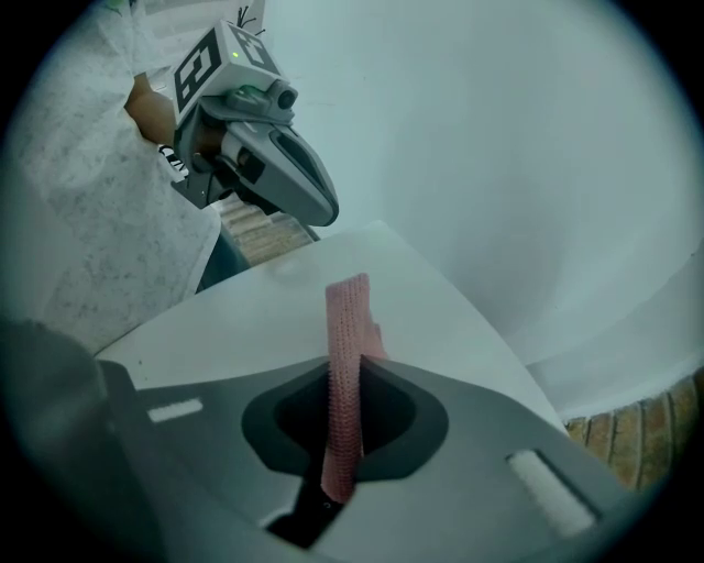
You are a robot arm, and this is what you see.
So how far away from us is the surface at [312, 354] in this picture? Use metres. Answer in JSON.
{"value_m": 0.134}
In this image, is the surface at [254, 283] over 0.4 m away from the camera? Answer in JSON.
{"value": false}
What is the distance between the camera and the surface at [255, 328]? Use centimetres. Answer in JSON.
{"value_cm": 13.8}
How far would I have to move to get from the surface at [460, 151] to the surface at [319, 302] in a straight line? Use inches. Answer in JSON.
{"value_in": 17.5}
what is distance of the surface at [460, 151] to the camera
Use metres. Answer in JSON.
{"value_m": 0.292}
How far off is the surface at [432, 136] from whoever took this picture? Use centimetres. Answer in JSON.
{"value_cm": 32.6}
